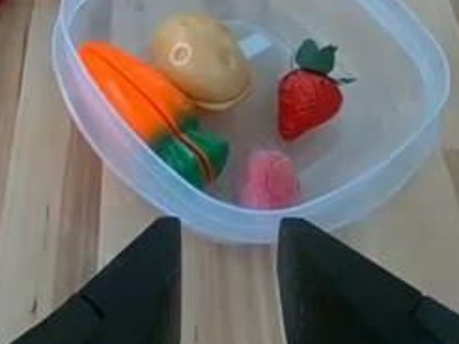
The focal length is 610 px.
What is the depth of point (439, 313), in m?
0.071
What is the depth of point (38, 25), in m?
0.339
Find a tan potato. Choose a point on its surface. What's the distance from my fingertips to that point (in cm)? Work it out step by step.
Where the fingertips would meet: pixel (242, 250), depth ≈ 11.0 cm
Tan potato: pixel (200, 60), depth ≈ 28.3 cm
Ahead = object depth - fingertip depth = 28.3 - 11.0 = 17.3 cm
Right of the fingertips ≈ -0.3 cm
Down from the fingertips ≈ -5.8 cm
Straight-line distance = sqrt(ahead^2 + right^2 + down^2) = sqrt(17.3^2 + (-0.3)^2 + (-5.8)^2) = 18.2 cm
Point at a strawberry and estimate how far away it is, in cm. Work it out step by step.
Pixel: (306, 92)
Opposite edges: (290, 140), (331, 46)
Size in pixels = sqrt((331 - 290)^2 + (140 - 46)^2) = 103 px
True size ≈ 5.3 cm
Depth = focal length * true size / size in pixels = 610 * 5.3 / 103 = 31.4 cm
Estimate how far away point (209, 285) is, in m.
0.270
